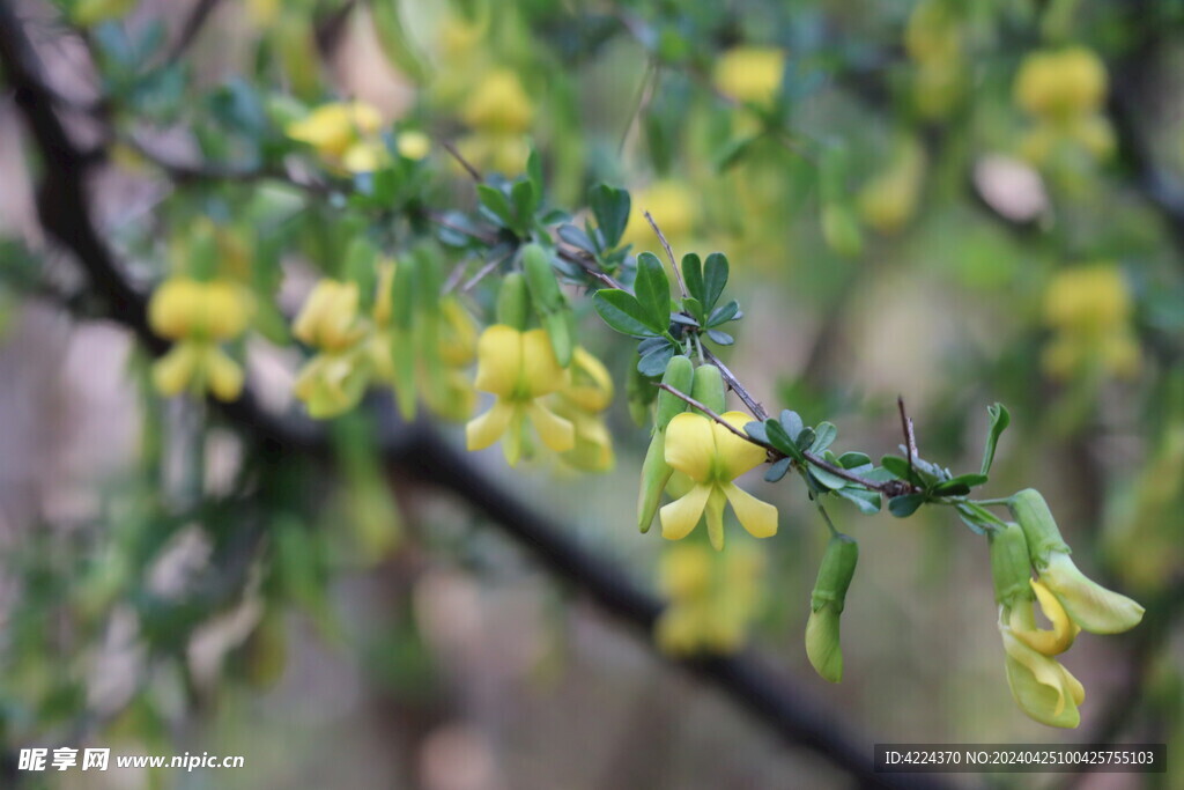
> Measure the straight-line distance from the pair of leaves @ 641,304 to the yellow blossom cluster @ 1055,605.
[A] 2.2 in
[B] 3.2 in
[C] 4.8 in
B
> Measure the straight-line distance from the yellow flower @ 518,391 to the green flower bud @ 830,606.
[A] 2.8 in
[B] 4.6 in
A
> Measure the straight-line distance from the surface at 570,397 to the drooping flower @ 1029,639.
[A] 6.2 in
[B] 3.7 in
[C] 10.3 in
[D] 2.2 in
B
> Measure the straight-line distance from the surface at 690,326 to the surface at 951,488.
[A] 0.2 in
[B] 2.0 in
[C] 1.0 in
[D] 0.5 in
B
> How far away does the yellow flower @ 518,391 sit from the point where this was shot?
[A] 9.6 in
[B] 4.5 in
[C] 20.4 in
A
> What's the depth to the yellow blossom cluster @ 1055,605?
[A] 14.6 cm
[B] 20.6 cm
B
